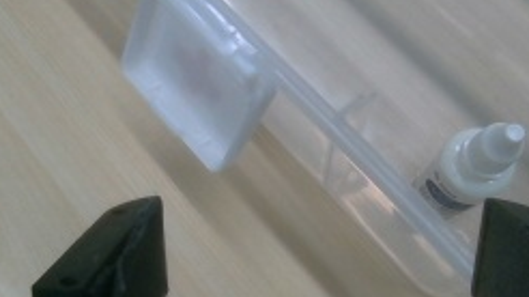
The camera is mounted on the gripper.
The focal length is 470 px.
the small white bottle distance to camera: 177 mm
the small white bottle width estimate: 27 mm
